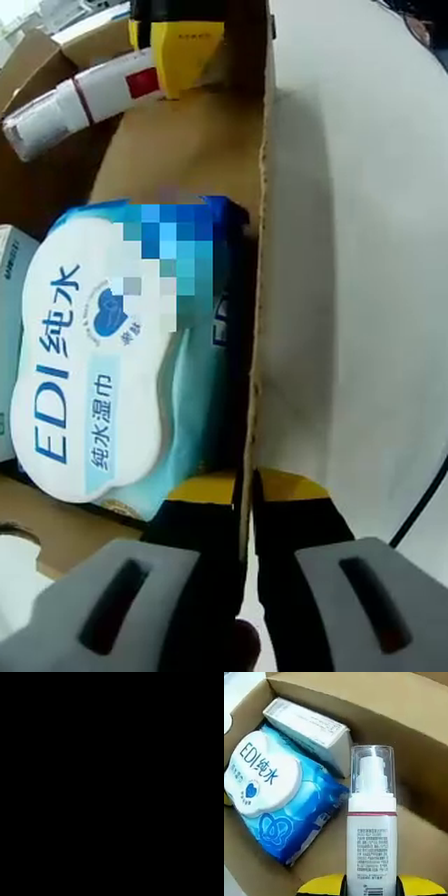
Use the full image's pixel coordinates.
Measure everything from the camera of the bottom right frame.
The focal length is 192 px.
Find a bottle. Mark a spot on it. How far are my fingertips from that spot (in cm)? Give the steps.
Where the fingertips would meet: pixel (381, 868), depth ≈ 12.8 cm
Bottle: pixel (371, 832), depth ≈ 9.8 cm
Forward = object depth − fingertip depth = 9.8 − 12.8 = -3.0 cm
Right of the fingertips ≈ -0.8 cm
Down from the fingertips ≈ -3.4 cm
Straight-line distance = √(forward² + right² + down²) = √((-3.0)² + (-0.8)² + (-3.4)²) = 4.6 cm
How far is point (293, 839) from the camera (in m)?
0.149
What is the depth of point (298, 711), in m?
0.173
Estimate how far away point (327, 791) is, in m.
0.160
